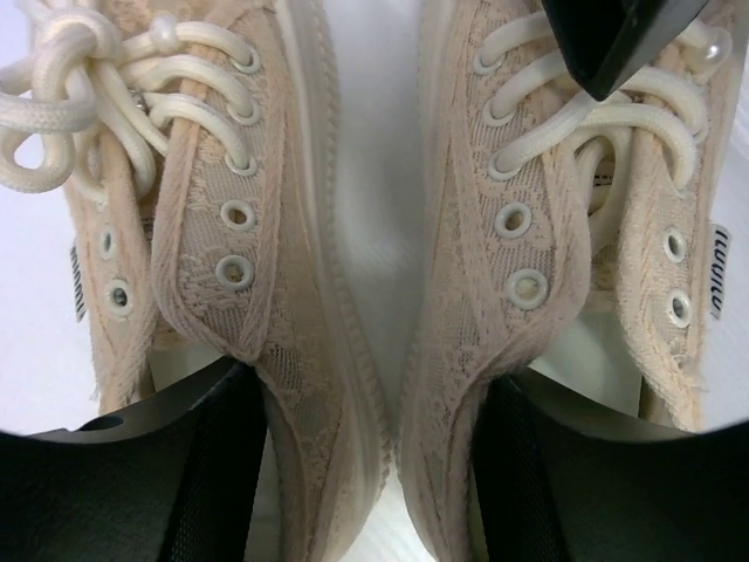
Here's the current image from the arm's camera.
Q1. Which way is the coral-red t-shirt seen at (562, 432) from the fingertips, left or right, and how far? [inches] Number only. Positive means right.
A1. not in this picture

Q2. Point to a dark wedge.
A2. (620, 34)

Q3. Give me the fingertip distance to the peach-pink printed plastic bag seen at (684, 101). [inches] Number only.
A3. no peach-pink printed plastic bag visible

